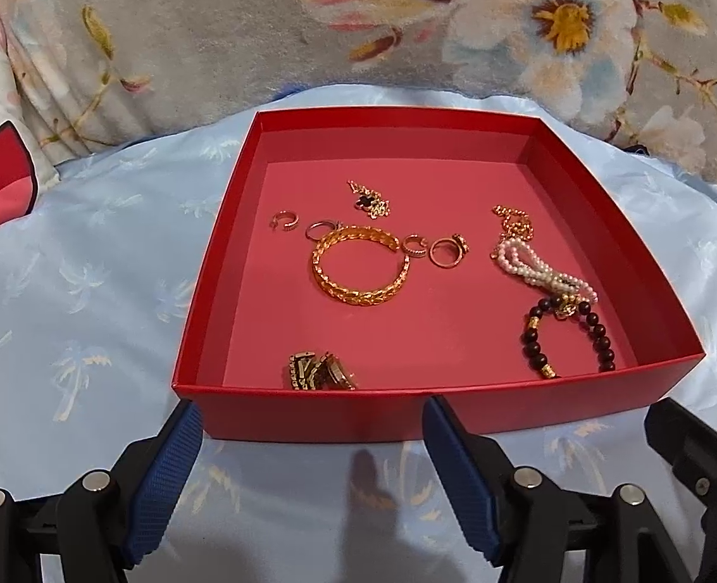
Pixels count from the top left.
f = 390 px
Prompt: Give me the depth of the red box at x=393, y=413. (Unit: cm) Digits only.
Response: 13.6

Prompt: depth of the spot at x=524, y=391
(Unit: cm) Digits only.
Response: 13.4

Prompt: In this picture, how far from the camera is the bed at x=24, y=330 (cm)? Digits only.
Response: 18.5

Prompt: please estimate depth for the spot at x=448, y=413
(Unit: cm) Digits only.
Response: 10.1

